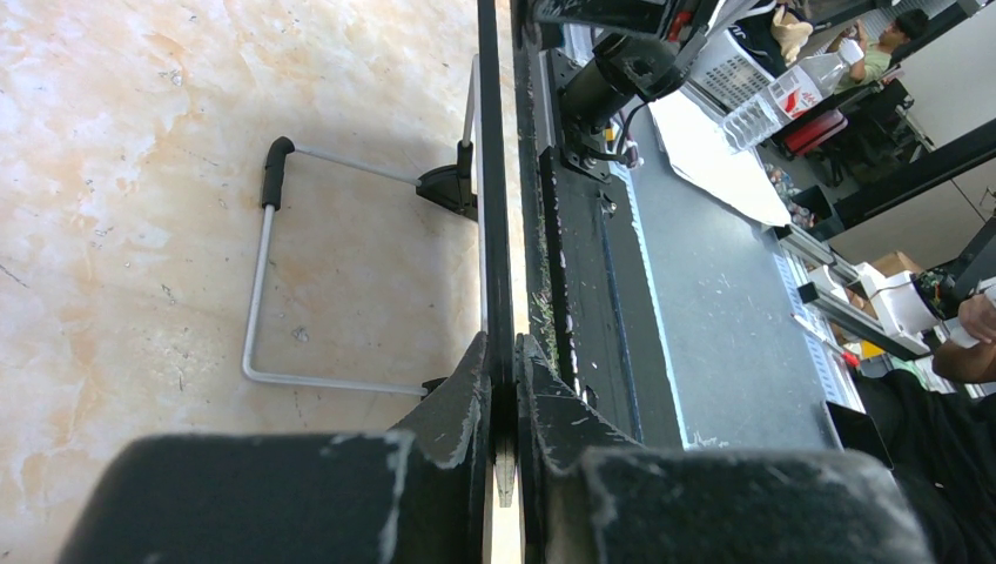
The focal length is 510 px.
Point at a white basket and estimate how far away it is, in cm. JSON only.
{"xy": [727, 75], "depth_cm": 94.8}
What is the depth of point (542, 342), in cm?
40.6
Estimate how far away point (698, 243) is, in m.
0.637
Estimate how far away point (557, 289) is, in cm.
44.1
